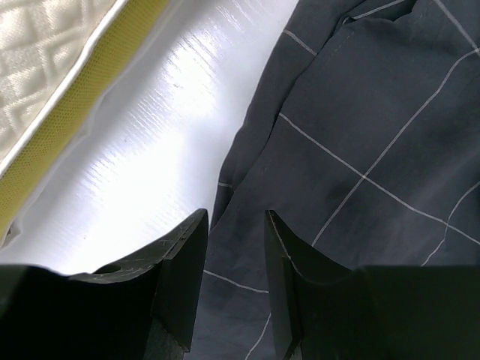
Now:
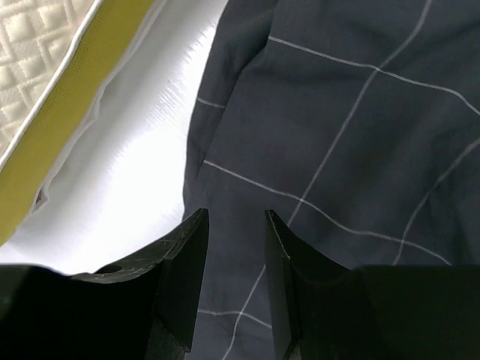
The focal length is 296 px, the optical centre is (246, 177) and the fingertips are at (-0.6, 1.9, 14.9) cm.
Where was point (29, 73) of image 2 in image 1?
[23, 89]
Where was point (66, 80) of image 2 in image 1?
[69, 96]
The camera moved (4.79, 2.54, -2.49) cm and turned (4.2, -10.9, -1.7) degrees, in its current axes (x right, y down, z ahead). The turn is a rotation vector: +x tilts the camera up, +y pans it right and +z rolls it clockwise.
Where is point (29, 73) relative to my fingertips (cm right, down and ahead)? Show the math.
Match in image 1: (23, 89)
Lens distortion: small
With the camera's turn undone = (23, 89) rotated by (-4.2, 10.9, 1.7) degrees = (106, 115)
Parallax in x = 106 − 29 = 77 px
Pixels from centre = 106 − 246 = -140 px
Depth = (focal length × move right − pixels from centre × move ahead) ÷ parallax = (296 × 4.79 − (-140) × (-2.49)) ÷ 77 = (1417.84 − 348.6) ÷ 77 = 1069.24 ÷ 77 = 13.9 cm
Right of the camera ≈ -10.4 cm
Down from the camera ≈ -5.0 cm
From the fingertips = (right, down, depth) − fingertips = (-10.4, -5.0, 13.9) − (-0.6, 1.9, 14.9) = (-9.8, -6.9, -1.0) cm
Between the fingers? no
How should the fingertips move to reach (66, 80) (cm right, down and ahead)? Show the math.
Match in image 1: (69, 96)
Lens distortion: small
With the camera's turn undone = (69, 96) rotated by (-4.2, 10.9, 1.7) degrees = (142, 121)
Parallax in x = 142 − 66 = 76 px
Pixels from centre = 142 − 246 = -104 px
Depth = (focal length × move right − pixels from centre × move ahead) ÷ parallax = (296 × 4.79 − (-104) × (-2.49)) ÷ 76 = (1417.84 − 258.96) ÷ 76 = 1158.88 ÷ 76 = 15.2 cm
Right of the camera ≈ -9.4 cm
Down from the camera ≈ -5.1 cm
From the fingertips = (right, down, depth) − fingertips = (-9.4, -5.1, 15.2) − (-0.6, 1.9, 14.9) = (-8.8, -7.0, 0.3) cm
Between the fingers? no
